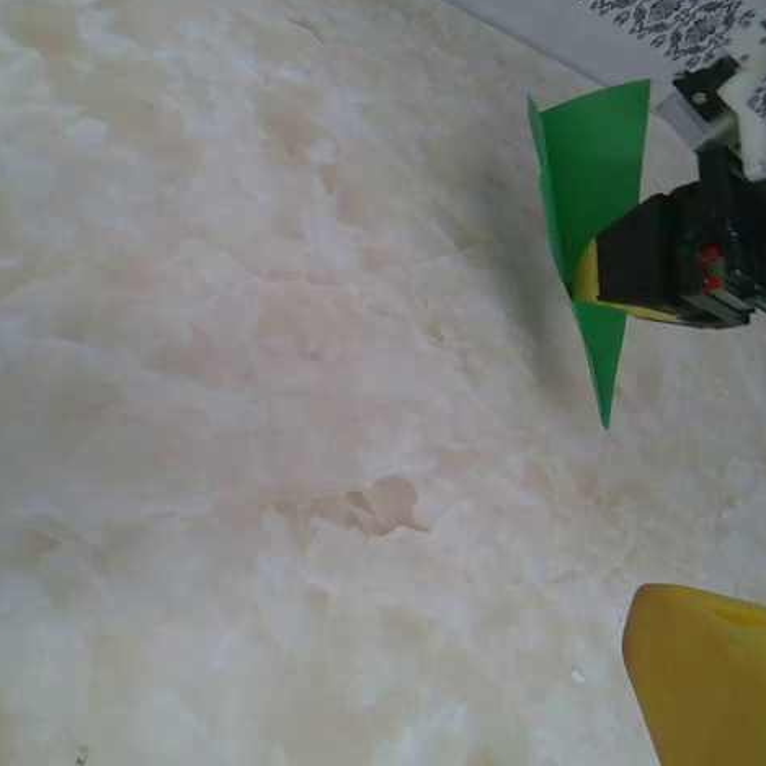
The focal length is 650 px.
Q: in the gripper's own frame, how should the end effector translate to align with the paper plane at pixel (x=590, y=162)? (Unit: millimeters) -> 163 right; 23 up
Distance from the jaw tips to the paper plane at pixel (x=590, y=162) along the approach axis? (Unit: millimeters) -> 315
